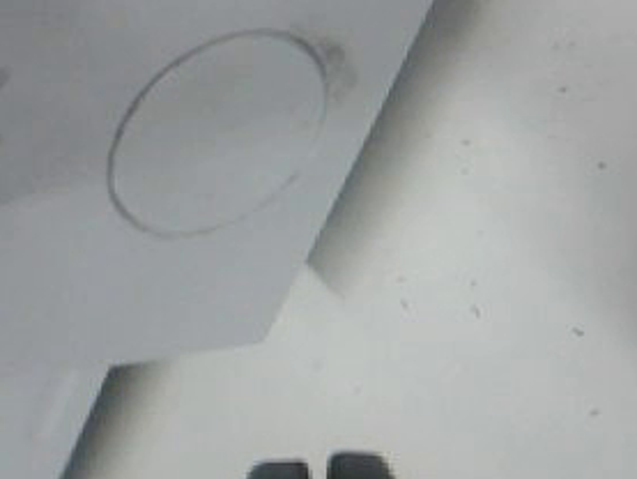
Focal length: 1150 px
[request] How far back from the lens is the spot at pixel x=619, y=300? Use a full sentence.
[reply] Relative to the camera, the spot at pixel x=619, y=300 sits at a depth of 16.8 centimeters.
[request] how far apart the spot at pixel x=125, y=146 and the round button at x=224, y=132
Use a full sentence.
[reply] A string stretched from the spot at pixel x=125, y=146 to the round button at x=224, y=132 would measure 1.5 centimeters.
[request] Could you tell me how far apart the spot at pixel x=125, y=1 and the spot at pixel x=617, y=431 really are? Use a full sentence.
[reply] Taking depth into account, the spot at pixel x=125, y=1 and the spot at pixel x=617, y=431 are 9.3 centimeters apart.
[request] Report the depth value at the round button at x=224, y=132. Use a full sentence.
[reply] The depth of the round button at x=224, y=132 is 16.1 centimeters.
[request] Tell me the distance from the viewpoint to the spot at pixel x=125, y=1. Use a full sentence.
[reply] From where the picture was taken, the spot at pixel x=125, y=1 is about 13.7 centimeters away.
